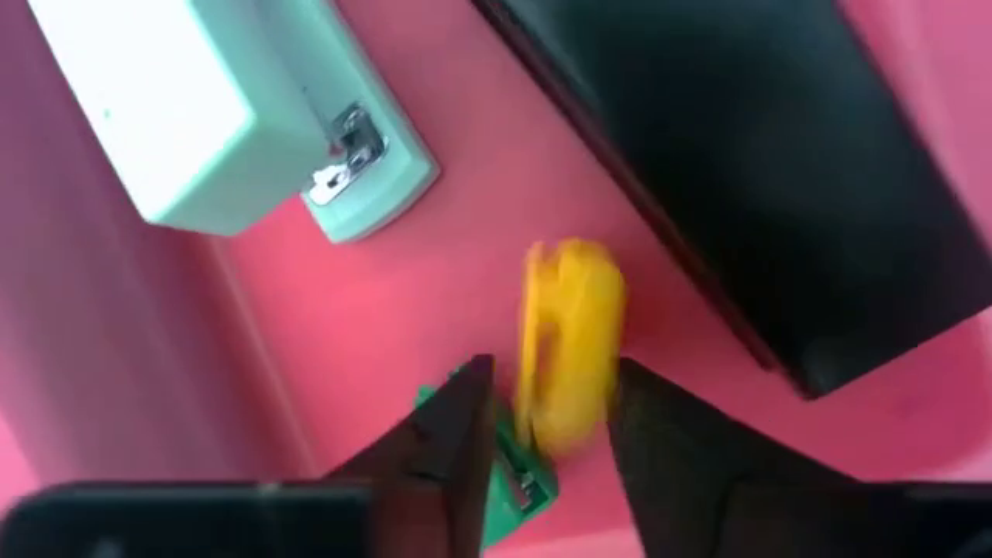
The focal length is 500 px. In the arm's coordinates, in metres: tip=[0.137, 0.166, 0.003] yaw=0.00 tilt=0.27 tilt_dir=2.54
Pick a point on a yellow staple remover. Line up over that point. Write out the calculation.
Yellow staple remover: pixel (569, 344)
Going straight down, the gripper lands at: (546, 371)
Gap right in the picture ~ 0.006 m
Gap up in the picture ~ 0.011 m
Picture right, in the arm's axes = (cos(yaw), sin(yaw)) = (cos(0.00), sin(0.00)) = (1.000, 0.000)
Picture up, in the arm's axes = (-sin(yaw), cos(yaw)) = (0.000, 1.000)
Move = gap right * picture right + gap up * picture up = 0.006 * (1.000, 0.000) + 0.011 * (0.000, 1.000) = (0.006, 0.011) m
Goal = tip + move = (0.137, 0.166) + (0.006, 0.011) = (0.143, 0.177) m
Distance to move = sqrt(0.006**2 + 0.011**2) = 0.013 m
Lined up before moving (within 0.02 m)? 0.013 < 0.02, so yes
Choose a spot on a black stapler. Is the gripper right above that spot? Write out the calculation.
Black stapler: pixel (775, 171)
Going straight down, the gripper lands at: (546, 371)
Gap right in the picture ~ 0.032 m
Gap up in the picture ~ 0.041 m
Picture right, in the arm's axes = (cos(yaw), sin(yaw)) = (cos(0.00), sin(0.00)) = (1.000, 0.000)
Picture up, in the arm's axes = (-sin(yaw), cos(yaw)) = (0.000, 1.000)
Move = gap right * picture right + gap up * picture up = 0.032 * (1.000, 0.000) + 0.041 * (0.000, 1.000) = (0.032, 0.041) m
Goal = tip + move = (0.137, 0.166) + (0.032, 0.041) = (0.169, 0.207) m
Distance to move = sqrt(0.032**2 + 0.041**2) = 0.052 m
Lined up (within 0.02 m)? 0.052 >= 0.02, so no
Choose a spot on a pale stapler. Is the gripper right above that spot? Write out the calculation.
Pale stapler: pixel (233, 117)
Going straight down, the gripper lands at: (546, 371)
Gap right in the picture ~ -0.039 m
Gap up in the picture ~ 0.050 m
Picture right, in the arm's axes = (cos(yaw), sin(yaw)) = (cos(0.00), sin(0.00)) = (1.000, 0.000)
Picture up, in the arm's axes = (-sin(yaw), cos(yaw)) = (0.000, 1.000)
Move = gap right * picture right + gap up * picture up = -0.039 * (1.000, 0.000) + 0.050 * (0.000, 1.000) = (-0.039, 0.050) m
Goal = tip + move = (0.137, 0.166) + (-0.039, 0.050) = (0.098, 0.216) m
Distance to move = sqrt((-0.039)**2 + 0.050**2) = 0.063 m
Lined up (within 0.02 m)? 0.063 >= 0.02, so no
